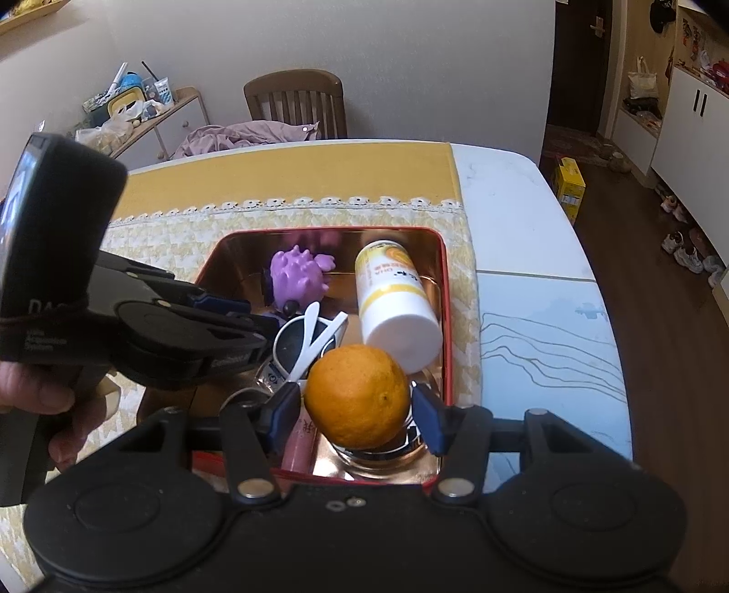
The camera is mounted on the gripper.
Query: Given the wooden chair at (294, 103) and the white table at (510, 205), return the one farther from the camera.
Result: the wooden chair
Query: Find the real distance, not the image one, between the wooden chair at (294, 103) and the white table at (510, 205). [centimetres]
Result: roughly 97.9 cm
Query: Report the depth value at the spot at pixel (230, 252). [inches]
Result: roughly 10.8 in
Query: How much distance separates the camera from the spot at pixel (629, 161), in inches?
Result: roughly 67.9 in
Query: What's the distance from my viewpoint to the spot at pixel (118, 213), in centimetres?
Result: roughly 47.7 cm
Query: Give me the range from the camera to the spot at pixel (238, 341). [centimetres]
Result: roughly 15.4 cm
